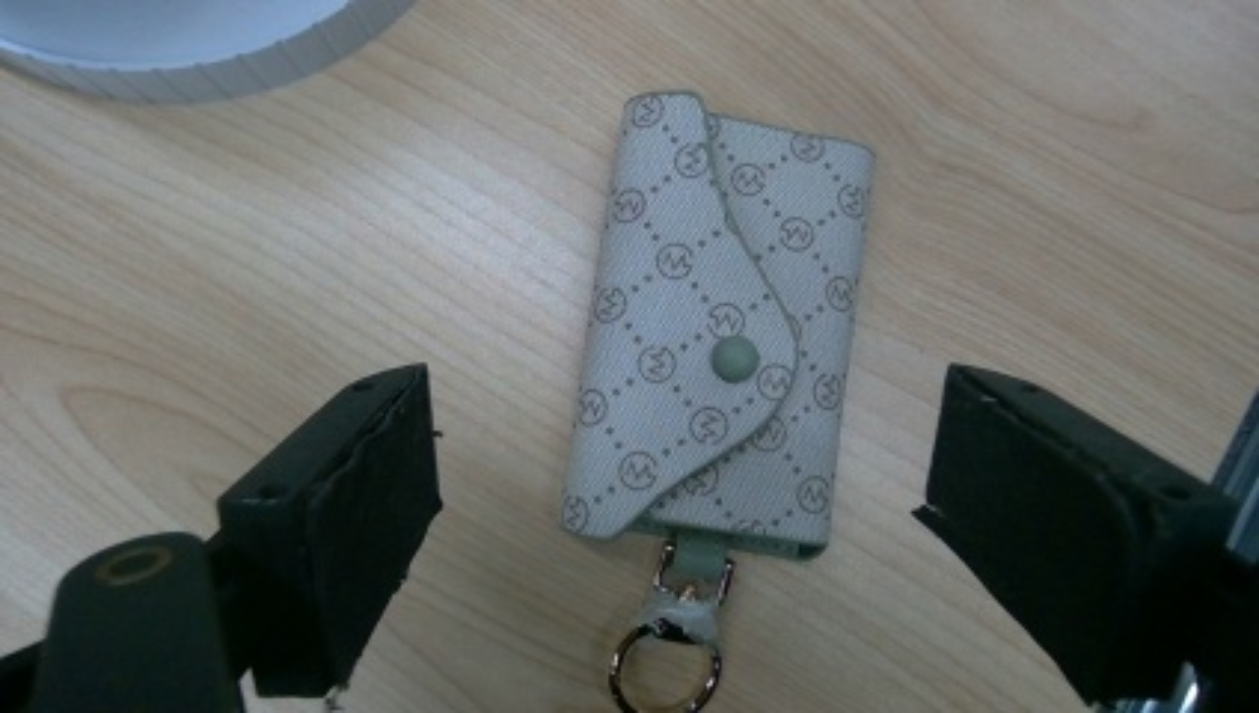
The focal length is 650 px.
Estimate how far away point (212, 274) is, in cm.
16.7
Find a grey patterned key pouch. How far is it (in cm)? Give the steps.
Pixel: (720, 337)
Endpoints: (678, 641), (753, 124)
Span in the image = √((753 − 678)² + (641 − 124)²) = 522 px
True span ≈ 12.8 cm
Distance = focal length × true span ÷ span in the image = 650 × 12.8 ÷ 522 = 15.9 cm
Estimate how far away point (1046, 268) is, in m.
0.177
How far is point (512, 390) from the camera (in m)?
0.167
